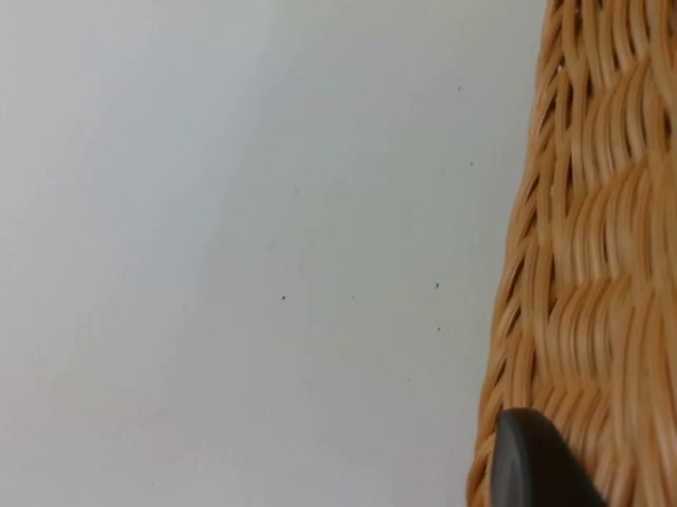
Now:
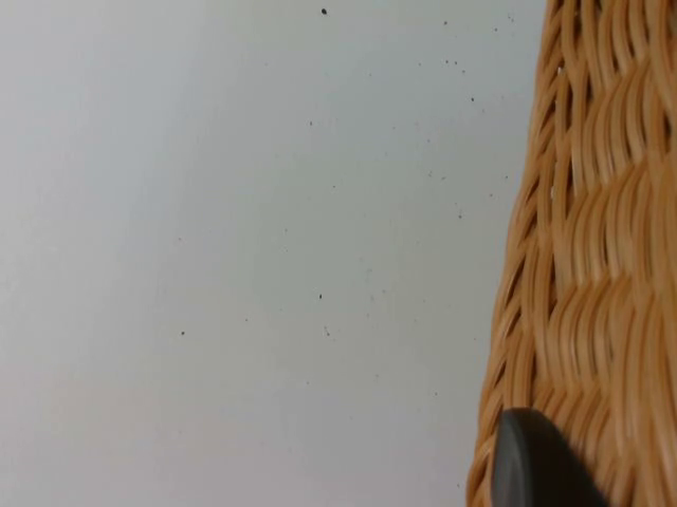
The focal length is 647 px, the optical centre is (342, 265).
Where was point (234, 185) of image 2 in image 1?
[358, 149]
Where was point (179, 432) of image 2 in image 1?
[256, 414]
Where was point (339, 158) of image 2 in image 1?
[475, 142]
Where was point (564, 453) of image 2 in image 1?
on the gripper
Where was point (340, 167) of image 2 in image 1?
[474, 151]
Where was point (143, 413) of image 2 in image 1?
[221, 385]
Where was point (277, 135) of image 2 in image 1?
[413, 103]
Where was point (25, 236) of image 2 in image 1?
[127, 162]
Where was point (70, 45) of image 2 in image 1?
out of view
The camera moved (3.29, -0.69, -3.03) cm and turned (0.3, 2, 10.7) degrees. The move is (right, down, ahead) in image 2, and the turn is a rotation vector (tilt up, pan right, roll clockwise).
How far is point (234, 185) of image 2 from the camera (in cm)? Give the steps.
Same point in image 1: (358, 149)
Lens distortion: small
With the camera's turn undone = (358, 149) rotated by (-0.3, -2, -10.7) degrees = (314, 154)
Shift in x = 314 - 234 = 80 px
Pixels from centre = 314 - 342 = -28 px
Depth = (focal length * move right - pixels from centre * move ahead) / shift = (647 * 3.29 - (-28) * (-3.03)) / 80 = (2128.63 - 84.84) / 80 = 2043.79 / 80 = 25.5 cm
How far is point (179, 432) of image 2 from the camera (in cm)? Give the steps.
Same point in image 1: (256, 414)
Lens distortion: small
With the camera's turn undone = (256, 414) rotated by (-0.3, -2, -10.7) degrees = (263, 434)
Shift in x = 263 - 179 = 84 px
Pixels from centre = 263 - 342 = -79 px
Depth = (focal length * move right - pixels from centre * move ahead) / shift = (647 * 3.29 - (-79) * (-3.03)) / 84 = (2128.63 - 239.37) / 84 = 1889.26 / 84 = 22.5 cm
